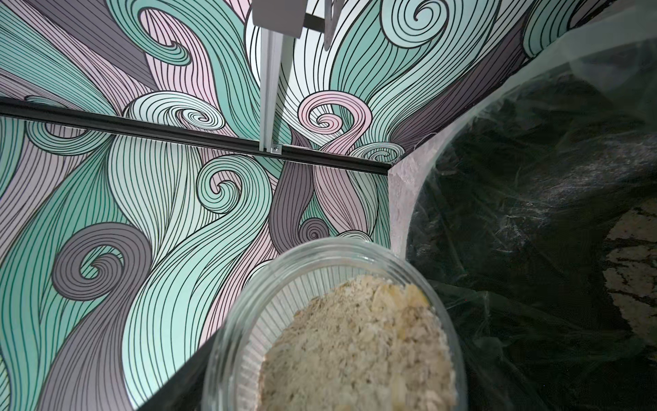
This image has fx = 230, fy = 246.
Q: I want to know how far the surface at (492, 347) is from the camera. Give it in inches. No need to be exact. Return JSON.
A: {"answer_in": 7}
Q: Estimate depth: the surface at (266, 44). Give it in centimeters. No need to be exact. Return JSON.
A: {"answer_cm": 34}
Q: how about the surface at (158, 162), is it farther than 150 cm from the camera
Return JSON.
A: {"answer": false}
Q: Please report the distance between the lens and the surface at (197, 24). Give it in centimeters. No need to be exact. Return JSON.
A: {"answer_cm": 34}
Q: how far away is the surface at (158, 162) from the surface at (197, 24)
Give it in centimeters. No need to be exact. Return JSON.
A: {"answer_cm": 40}
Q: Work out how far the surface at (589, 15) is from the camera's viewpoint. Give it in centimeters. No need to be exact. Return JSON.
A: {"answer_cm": 31}
